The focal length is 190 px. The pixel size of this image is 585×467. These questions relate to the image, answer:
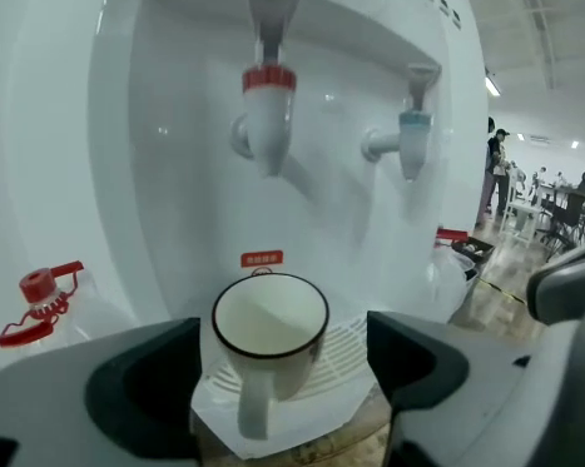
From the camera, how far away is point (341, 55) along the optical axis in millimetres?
99

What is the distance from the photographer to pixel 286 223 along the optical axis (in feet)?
0.445

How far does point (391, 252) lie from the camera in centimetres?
19.3

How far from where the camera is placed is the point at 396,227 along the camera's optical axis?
0.182 meters

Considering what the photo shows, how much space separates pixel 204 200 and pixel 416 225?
8.16 inches

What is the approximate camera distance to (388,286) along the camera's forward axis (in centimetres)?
21.2

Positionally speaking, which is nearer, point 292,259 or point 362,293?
point 292,259

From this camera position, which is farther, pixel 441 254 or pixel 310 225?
pixel 441 254

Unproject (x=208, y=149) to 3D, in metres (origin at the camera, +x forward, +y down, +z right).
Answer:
(0.098, -0.049, -0.049)

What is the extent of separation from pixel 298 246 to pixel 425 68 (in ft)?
0.629

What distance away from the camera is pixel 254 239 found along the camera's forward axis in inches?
5.16

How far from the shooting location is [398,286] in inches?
8.56

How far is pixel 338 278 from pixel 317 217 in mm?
71

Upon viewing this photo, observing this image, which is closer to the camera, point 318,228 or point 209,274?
point 209,274

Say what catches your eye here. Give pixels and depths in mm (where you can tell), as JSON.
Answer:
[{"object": "red tap", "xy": [267, 110]}, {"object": "white cup", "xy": [269, 334]}, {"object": "blue tap", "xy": [414, 140], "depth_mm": 108}]

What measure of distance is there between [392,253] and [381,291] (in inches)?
1.97

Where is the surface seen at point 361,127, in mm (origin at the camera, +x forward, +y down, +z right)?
(129, -82, 54)

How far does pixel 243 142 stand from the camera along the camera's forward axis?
0.341 ft
